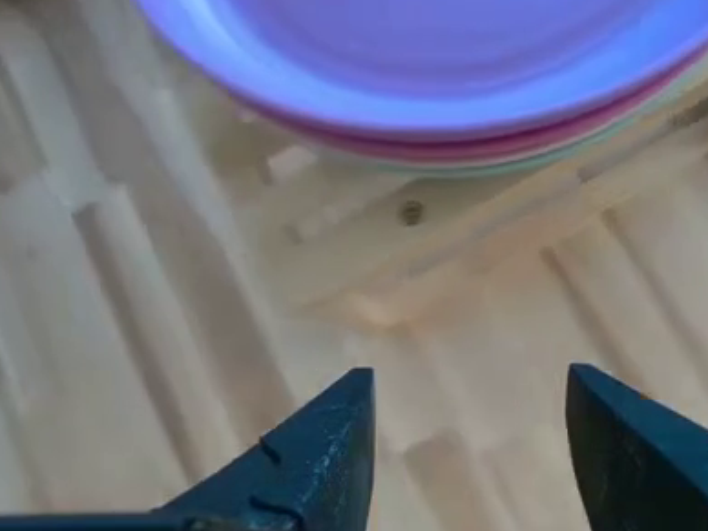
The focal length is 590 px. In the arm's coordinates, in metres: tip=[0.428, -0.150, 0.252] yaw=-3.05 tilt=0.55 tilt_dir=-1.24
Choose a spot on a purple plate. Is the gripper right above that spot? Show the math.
Purple plate: pixel (416, 52)
Spot straight below the gripper: (497, 393)
Offset right in the image ≈ -0.016 m
Offset up in the image ≈ 0.091 m
Image right, in the arm's axes = (cos(yaw), sin(yaw)) = (cos(-3.05), sin(-3.05)) = (-0.996, -0.091)
Image up, in the arm's axes = (-sin(yaw), cos(yaw)) = (0.091, -0.996)
Move = offset right · image right + offset up · image up = -0.016 · (-0.996, -0.091) + 0.091 · (0.091, -0.996) = (0.024, -0.089) m
Goal = tip + move = (0.428, -0.150) + (0.024, -0.089) = (0.452, -0.239) m
Length of the move = √(0.024² + (-0.089)²) = 0.092 m
Lined up (within 0.02 m)? 0.092 ≥ 0.02, so no
